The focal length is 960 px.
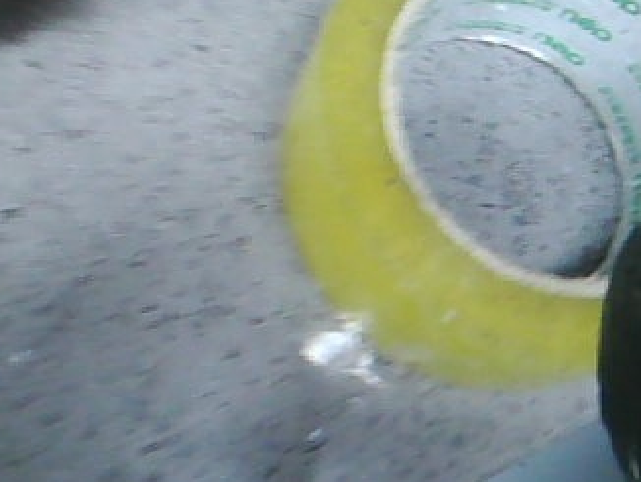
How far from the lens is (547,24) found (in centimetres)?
24.8

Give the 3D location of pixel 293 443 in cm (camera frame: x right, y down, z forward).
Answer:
(-0.6, 4.5, 22.6)

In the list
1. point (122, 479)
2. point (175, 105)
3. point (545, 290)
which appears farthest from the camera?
point (175, 105)

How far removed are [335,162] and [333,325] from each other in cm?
5.5

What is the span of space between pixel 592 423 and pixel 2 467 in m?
0.14

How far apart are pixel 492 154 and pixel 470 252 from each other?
70 mm

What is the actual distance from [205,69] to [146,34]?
1.8cm

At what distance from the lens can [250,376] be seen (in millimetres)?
227

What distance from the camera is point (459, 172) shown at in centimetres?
25.2

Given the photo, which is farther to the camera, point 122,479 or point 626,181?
point 626,181

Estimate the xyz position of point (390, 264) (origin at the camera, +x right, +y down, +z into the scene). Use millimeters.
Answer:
(14, 4, 190)

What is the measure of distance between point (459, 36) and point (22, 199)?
0.12 metres

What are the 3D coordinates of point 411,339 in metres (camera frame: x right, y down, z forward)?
(0.019, 0.020, 0.204)

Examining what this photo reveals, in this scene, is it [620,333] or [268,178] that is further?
[268,178]

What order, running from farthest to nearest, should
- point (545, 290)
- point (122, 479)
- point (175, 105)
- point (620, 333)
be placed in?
point (175, 105) > point (122, 479) > point (545, 290) > point (620, 333)

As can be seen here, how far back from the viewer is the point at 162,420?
22.1 cm

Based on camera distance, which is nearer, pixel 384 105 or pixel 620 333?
pixel 620 333

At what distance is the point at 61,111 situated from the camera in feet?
0.76

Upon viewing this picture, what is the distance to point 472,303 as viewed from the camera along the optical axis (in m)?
0.19

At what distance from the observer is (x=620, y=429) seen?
10.5 centimetres

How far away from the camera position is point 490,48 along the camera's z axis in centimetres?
26.3

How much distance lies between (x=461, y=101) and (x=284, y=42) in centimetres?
5.0

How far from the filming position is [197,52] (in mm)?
243
